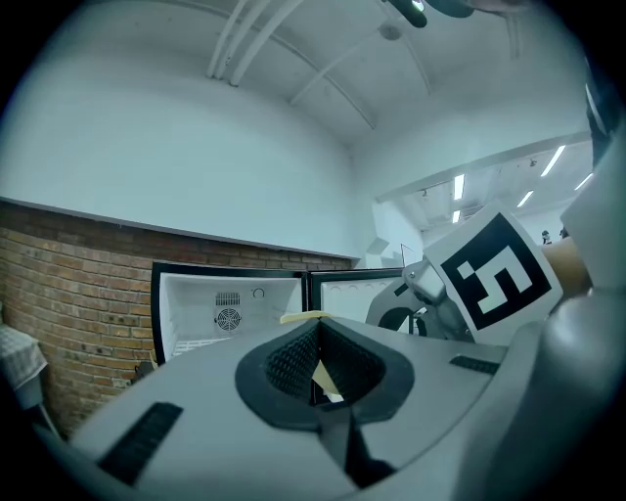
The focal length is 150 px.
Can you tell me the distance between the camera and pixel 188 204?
2.033ft

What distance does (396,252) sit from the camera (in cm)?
251.2

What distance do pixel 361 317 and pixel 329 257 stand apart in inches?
40.84

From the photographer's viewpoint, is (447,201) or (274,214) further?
(447,201)

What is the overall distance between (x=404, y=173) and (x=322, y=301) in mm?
1809

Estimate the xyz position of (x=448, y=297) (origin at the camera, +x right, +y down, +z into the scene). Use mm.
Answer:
(95, 36, 80)

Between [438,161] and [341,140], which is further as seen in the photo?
[341,140]

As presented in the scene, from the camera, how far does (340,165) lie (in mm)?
1798

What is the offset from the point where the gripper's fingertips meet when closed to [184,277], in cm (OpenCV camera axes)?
(-30.9, 1.6, 16.4)

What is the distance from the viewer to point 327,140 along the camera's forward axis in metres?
1.718

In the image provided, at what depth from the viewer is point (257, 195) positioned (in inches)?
36.44

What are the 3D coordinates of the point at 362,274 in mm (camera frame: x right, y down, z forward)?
(167, 94, 496)

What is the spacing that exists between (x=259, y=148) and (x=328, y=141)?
3.794 feet

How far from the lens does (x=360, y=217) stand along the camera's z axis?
172.4 centimetres

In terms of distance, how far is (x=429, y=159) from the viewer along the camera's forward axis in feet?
4.152

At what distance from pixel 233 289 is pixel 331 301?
1.227 ft

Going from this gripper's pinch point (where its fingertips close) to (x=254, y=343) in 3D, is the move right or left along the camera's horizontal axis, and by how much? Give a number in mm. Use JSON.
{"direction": "left", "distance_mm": 40}

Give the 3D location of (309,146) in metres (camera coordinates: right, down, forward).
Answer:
(-0.053, -1.104, 1.423)

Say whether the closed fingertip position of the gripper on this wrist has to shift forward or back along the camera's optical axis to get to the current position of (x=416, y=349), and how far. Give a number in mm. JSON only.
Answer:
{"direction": "back", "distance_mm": 54}

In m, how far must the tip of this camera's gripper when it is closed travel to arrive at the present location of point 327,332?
0.018

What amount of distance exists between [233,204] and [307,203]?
626mm

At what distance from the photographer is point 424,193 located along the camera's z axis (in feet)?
9.636

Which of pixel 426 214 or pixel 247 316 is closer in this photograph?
pixel 247 316

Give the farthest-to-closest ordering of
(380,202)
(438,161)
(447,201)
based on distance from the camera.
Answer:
(447,201) > (380,202) > (438,161)

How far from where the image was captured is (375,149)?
177.9cm

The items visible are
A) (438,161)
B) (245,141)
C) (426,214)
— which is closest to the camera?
(245,141)
